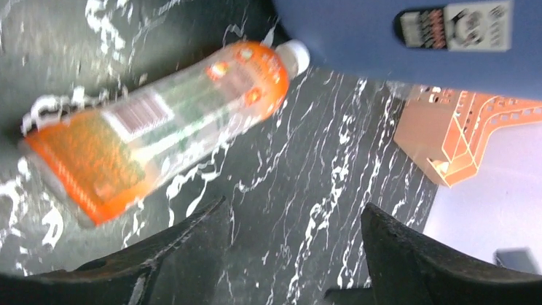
the white cap depth (from camera) ... 0.282 m.
the bottle at (x=106, y=155) L-R distance from jaws ... 0.101 m left.
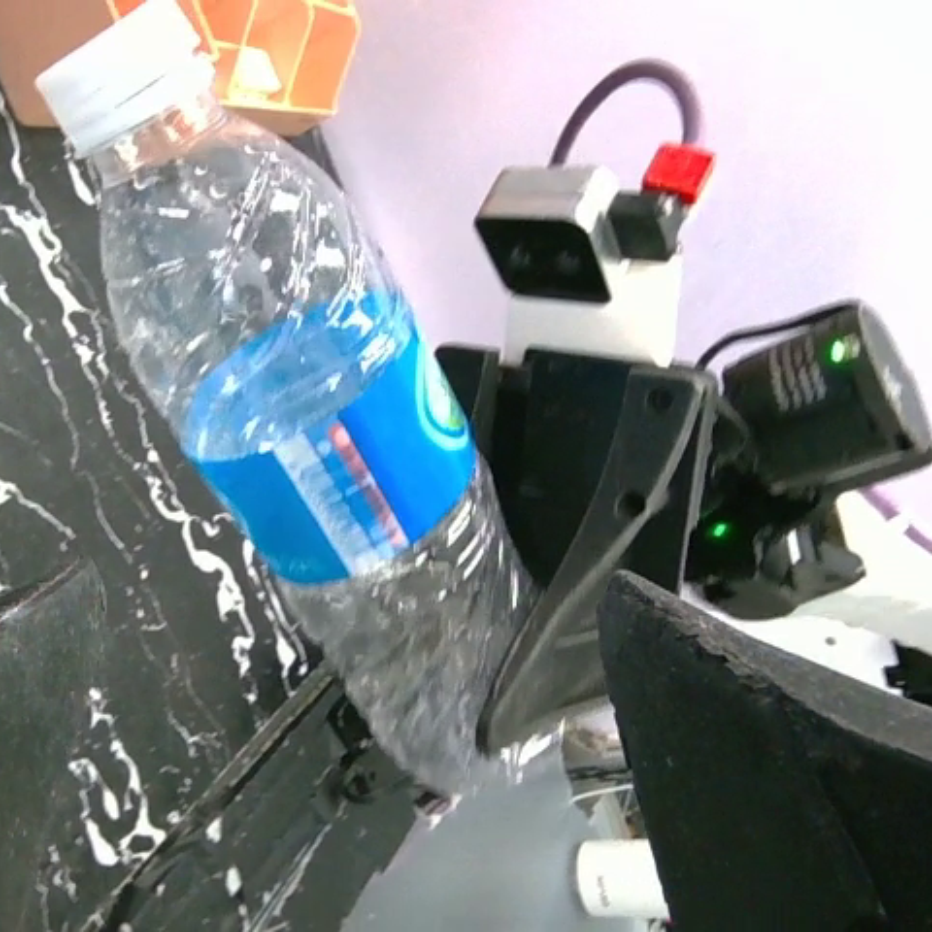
the blue label depth (from camera) ... 0.179 m.
the blue label L-R distance from jaws ... 0.002 m right.
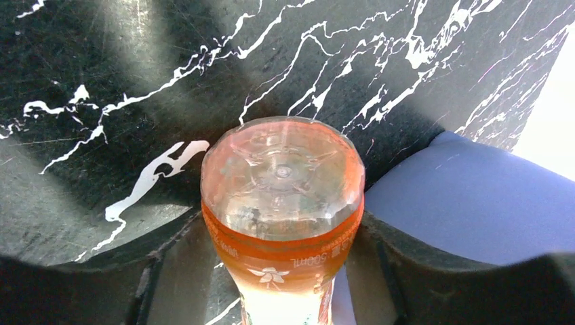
the bottle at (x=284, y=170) depth (from camera) ... 0.105 m.
the bottle L-R distance from jaws ... 0.003 m right.
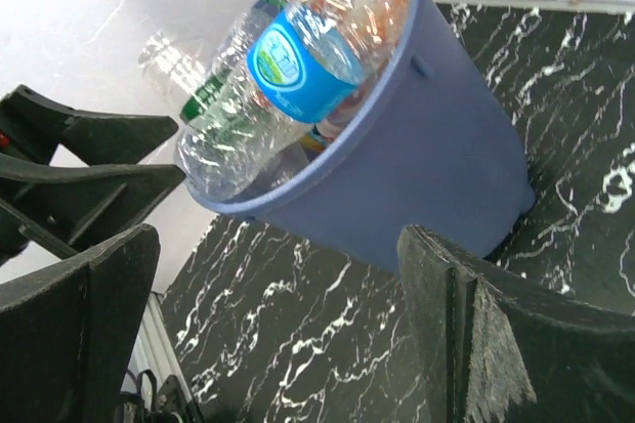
the blue label depth (from camera) ... 0.257 m.
the blue bin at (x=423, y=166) L-R distance from jaws ... 0.094 m right.
